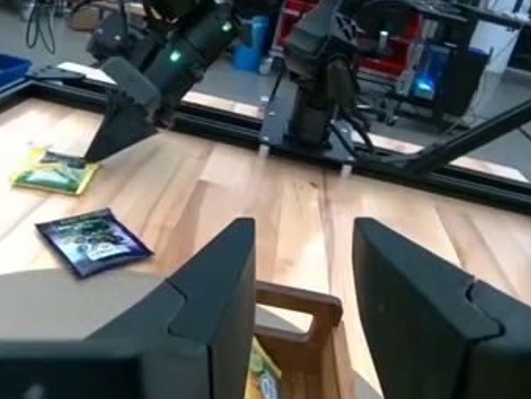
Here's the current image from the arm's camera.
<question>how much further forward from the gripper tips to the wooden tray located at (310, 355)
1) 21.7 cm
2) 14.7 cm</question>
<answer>2) 14.7 cm</answer>
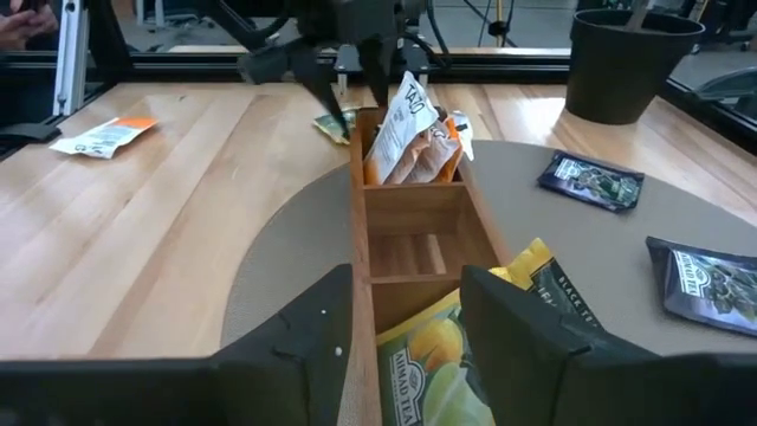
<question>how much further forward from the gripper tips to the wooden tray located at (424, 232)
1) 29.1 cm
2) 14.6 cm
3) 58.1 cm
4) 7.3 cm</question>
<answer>2) 14.6 cm</answer>
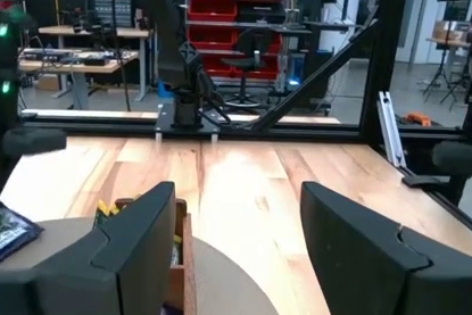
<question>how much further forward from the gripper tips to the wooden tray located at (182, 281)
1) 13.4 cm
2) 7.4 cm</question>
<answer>1) 13.4 cm</answer>
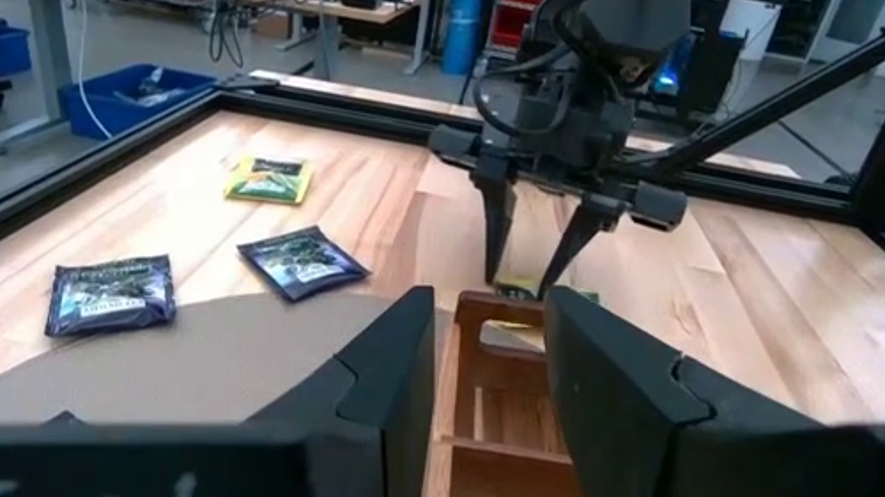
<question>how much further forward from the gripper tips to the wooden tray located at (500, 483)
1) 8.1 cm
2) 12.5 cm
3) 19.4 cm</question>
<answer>1) 8.1 cm</answer>
